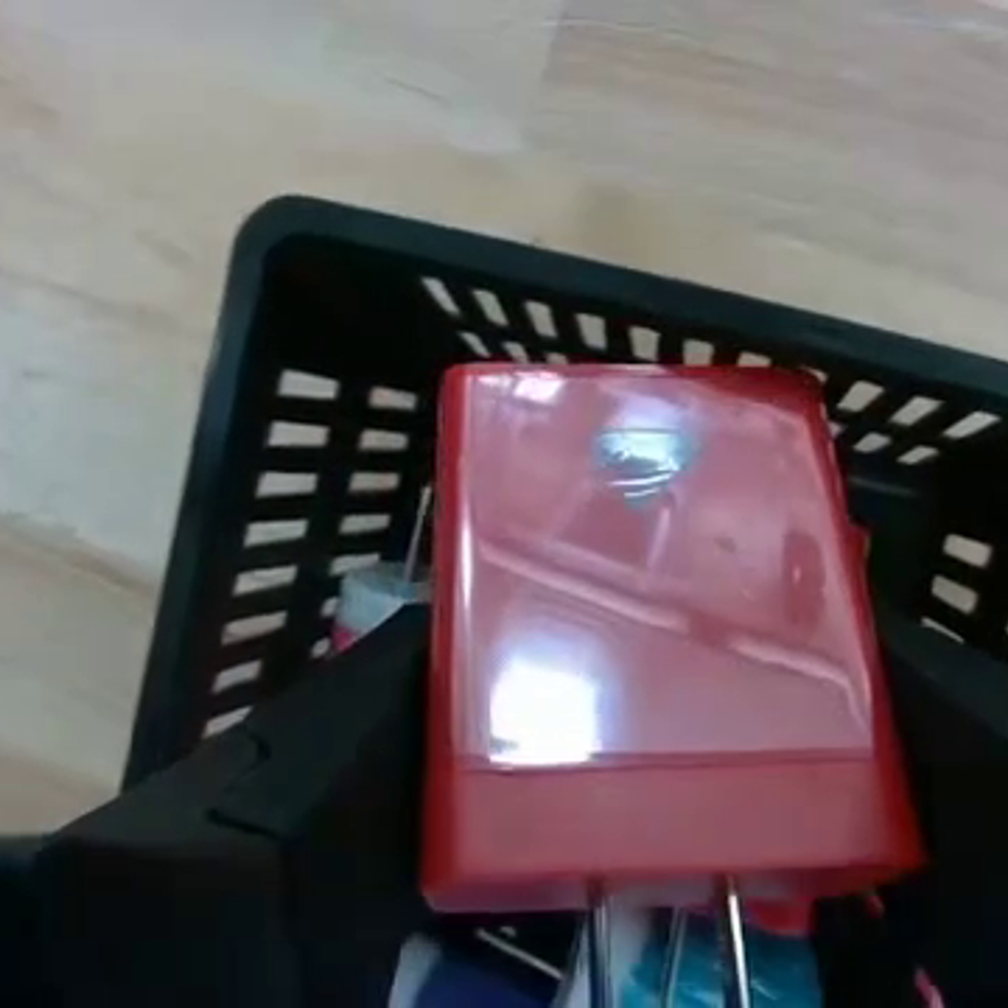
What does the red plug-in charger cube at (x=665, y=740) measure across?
44 mm, roughly.
